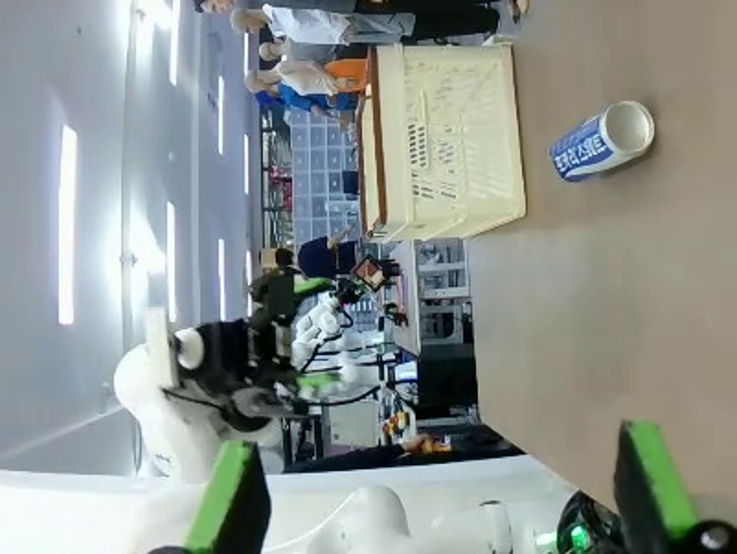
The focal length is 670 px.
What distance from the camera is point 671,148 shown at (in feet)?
1.746

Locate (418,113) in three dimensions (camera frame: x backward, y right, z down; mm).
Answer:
(-825, 63, -206)

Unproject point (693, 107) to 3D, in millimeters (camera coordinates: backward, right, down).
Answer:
(-486, 264, -134)

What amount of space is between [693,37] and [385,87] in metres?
0.431

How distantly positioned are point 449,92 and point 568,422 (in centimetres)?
44.7

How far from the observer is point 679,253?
53.6cm

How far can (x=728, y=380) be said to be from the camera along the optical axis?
463mm

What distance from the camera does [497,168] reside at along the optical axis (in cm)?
83.3

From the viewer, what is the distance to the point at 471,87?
2.732 feet

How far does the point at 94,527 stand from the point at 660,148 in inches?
59.35

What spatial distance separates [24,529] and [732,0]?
1800mm

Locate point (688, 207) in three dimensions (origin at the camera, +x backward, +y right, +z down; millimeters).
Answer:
(-511, 266, -55)

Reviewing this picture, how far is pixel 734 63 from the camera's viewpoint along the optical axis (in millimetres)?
418

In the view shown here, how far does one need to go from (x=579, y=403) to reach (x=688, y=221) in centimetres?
34.6

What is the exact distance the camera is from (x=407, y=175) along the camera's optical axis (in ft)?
2.693

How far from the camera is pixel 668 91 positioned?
1.731 ft

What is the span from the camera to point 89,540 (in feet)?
4.851
